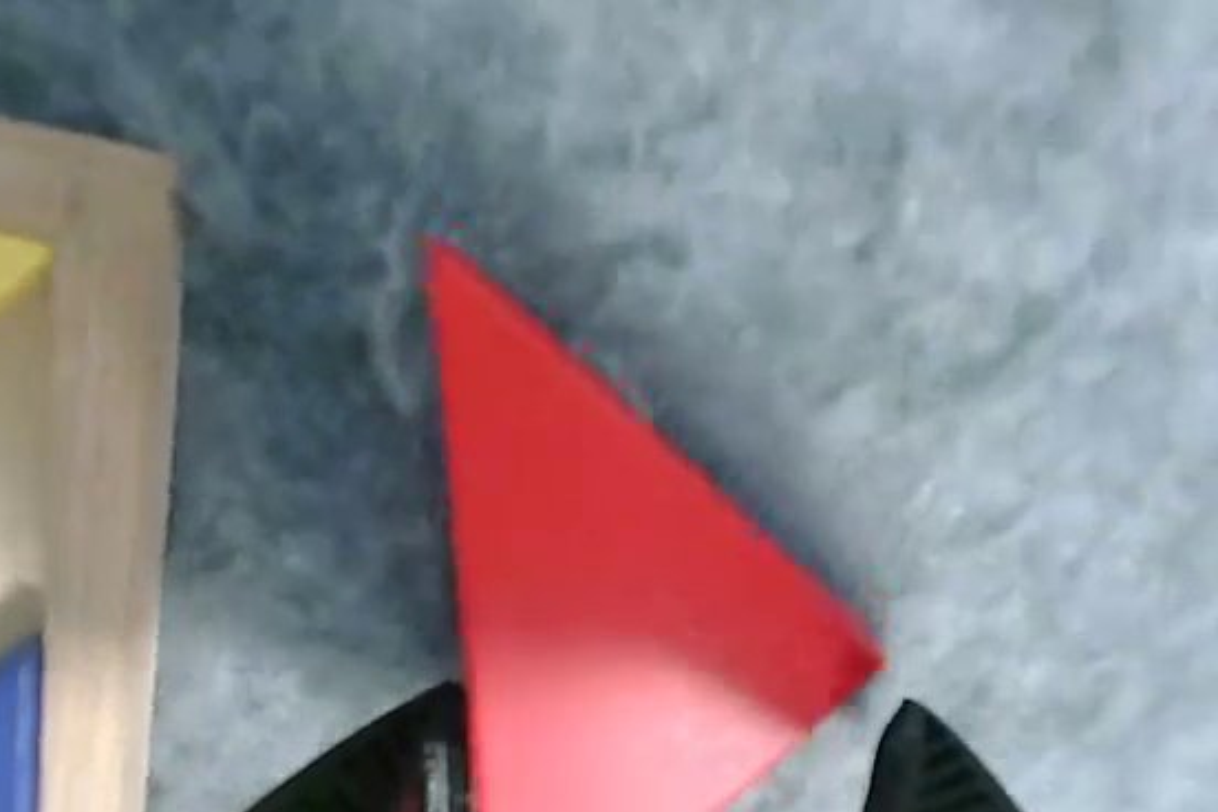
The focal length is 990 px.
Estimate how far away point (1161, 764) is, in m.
0.128
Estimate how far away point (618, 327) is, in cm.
10.9
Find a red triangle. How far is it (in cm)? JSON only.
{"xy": [612, 640], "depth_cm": 10.6}
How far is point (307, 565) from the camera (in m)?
0.119
